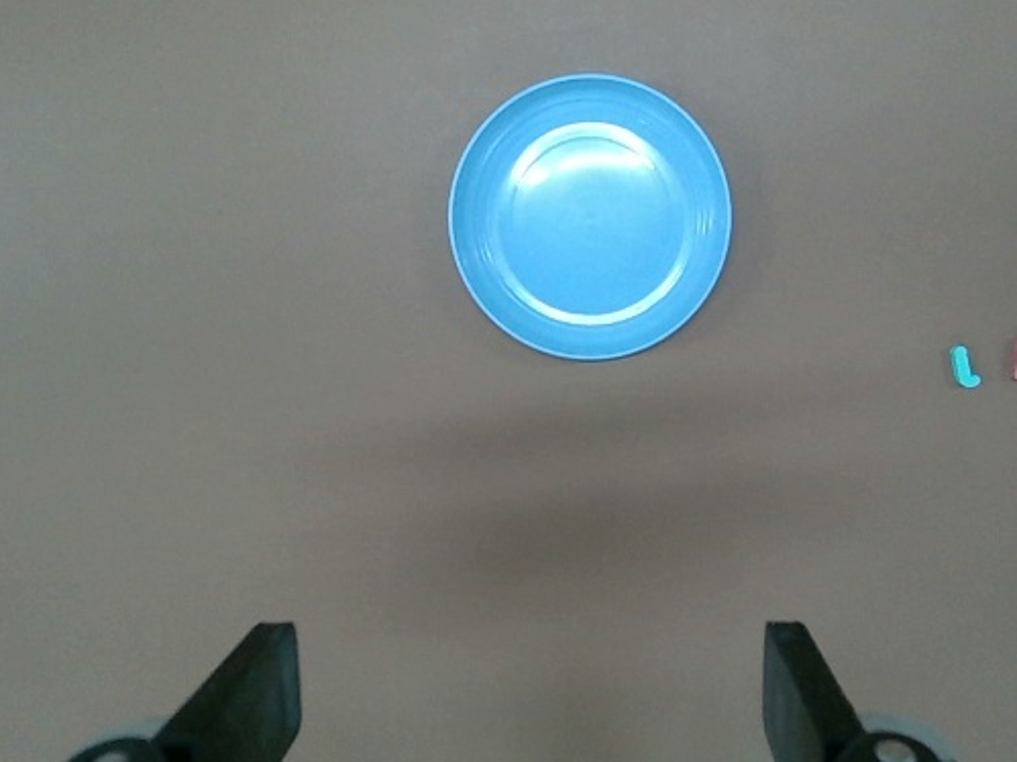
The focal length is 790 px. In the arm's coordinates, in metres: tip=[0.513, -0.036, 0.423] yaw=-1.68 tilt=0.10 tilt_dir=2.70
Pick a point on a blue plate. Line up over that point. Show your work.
Blue plate: pixel (587, 194)
Spot straight below the gripper: (587, 324)
Gap right in the image: about 0.002 m
Gap up in the image: about 0.093 m
Image right, in the arm's axes = (cos(yaw), sin(yaw)) = (cos(-1.68), sin(-1.68)) = (-0.109, -0.994)
Image up, in the arm's axes = (-sin(yaw), cos(yaw)) = (0.994, -0.109)
Move = gap right * image right + gap up * image up = 0.002 * (-0.109, -0.994) + 0.093 * (0.994, -0.109) = (0.092, -0.012) m
Target = tip + move = (0.513, -0.036) + (0.092, -0.012) = (0.605, -0.048) m
Distance to move = sqrt(0.092^2 + (-0.012)^2) = 0.093 m
Lined up to begin with (within 0.02 m)? 0.093 >= 0.02, so no
